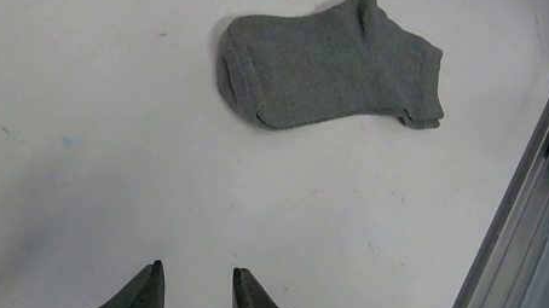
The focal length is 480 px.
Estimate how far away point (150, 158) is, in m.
0.322
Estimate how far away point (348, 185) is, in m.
0.398
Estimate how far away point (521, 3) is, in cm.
53.2
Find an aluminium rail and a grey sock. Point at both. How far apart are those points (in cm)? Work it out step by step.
Aluminium rail: pixel (520, 254), depth ≈ 49.5 cm
Grey sock: pixel (327, 63), depth ≈ 38.5 cm
Gap in the image plane ≈ 28.3 cm
Depth gap = 49.5 − 38.5 = 11.0 cm
Total distance = √(gap in the image plane² + depth gap²) = √(28.3² + 11.0²) = 30.4 cm
